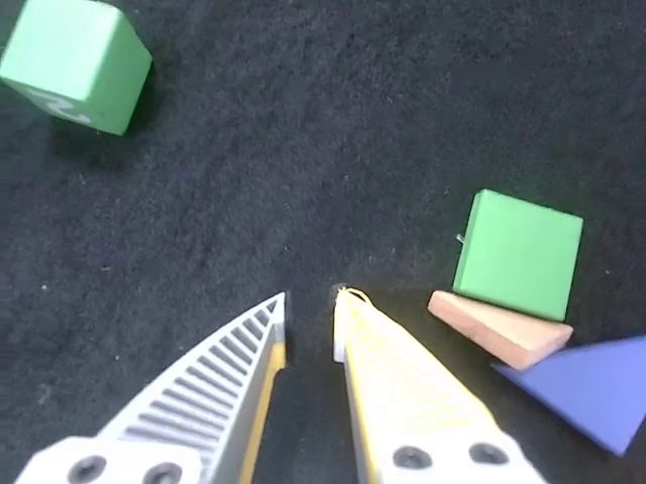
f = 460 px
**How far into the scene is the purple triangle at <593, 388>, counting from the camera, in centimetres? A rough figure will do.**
14 centimetres.

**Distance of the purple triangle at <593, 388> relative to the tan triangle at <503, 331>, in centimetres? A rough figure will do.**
3 centimetres.

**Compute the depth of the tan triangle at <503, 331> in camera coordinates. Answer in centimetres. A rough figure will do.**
14 centimetres.

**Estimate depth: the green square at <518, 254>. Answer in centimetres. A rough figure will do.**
14 centimetres.

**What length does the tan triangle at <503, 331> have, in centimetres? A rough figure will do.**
4 centimetres.

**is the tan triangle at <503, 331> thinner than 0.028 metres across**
Yes.

